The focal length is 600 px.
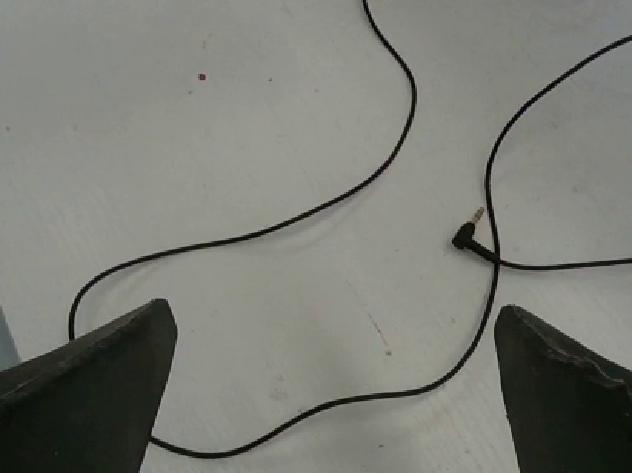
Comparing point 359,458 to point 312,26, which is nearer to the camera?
point 359,458

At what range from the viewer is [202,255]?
12.18 inches

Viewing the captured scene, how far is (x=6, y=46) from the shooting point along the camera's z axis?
37.2cm

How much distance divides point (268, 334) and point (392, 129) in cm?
13.0

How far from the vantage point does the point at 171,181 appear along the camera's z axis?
0.327m

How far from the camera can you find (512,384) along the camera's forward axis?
0.441ft

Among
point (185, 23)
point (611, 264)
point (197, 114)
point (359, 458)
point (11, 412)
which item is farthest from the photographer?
point (185, 23)

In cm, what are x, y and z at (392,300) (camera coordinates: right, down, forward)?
(3.8, 3.1, 29.2)

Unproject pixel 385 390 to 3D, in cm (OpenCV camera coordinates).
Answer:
(3.2, 7.2, 27.6)

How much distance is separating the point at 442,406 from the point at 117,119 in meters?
0.234

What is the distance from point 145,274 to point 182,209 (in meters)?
0.039

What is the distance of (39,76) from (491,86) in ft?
0.854

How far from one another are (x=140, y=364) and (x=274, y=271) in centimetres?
17.3

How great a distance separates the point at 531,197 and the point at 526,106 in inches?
2.18

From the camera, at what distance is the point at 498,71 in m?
0.339

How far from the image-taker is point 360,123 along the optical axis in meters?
0.333

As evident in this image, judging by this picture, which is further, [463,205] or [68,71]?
[68,71]

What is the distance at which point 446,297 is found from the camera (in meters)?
0.291

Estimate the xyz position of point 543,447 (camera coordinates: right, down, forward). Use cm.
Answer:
(4.4, 4.1, 11.2)

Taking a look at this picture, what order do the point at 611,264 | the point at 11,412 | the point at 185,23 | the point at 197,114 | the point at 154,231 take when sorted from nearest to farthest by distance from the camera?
the point at 11,412, the point at 611,264, the point at 154,231, the point at 197,114, the point at 185,23

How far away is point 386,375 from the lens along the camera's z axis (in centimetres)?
27.9

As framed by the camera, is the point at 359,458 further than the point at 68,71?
No

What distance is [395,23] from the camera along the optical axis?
1.173 ft
